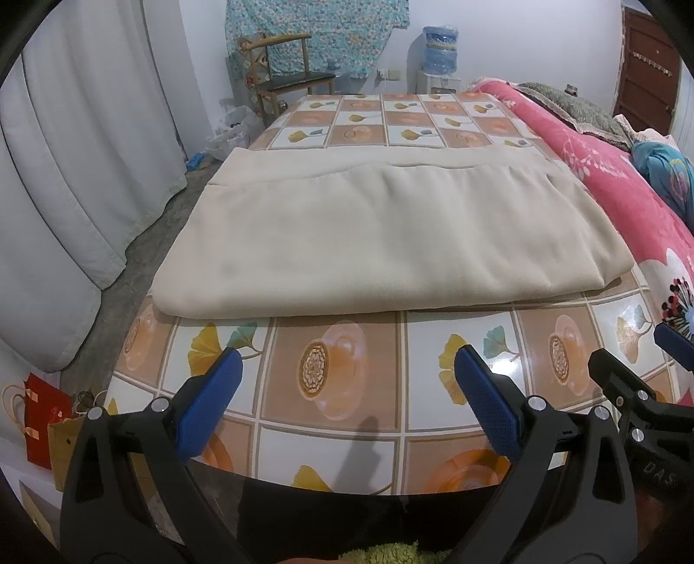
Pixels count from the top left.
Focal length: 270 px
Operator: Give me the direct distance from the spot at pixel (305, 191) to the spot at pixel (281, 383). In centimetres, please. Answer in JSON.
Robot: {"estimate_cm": 18.3}
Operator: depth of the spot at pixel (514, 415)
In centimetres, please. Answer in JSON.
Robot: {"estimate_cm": 6.0}
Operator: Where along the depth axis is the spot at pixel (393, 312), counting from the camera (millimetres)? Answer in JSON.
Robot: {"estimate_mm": 204}
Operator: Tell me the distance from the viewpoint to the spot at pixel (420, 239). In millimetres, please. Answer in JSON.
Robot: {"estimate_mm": 210}
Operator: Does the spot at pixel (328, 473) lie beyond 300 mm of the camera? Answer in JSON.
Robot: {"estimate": false}
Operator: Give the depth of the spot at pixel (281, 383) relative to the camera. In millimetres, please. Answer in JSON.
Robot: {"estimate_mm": 175}
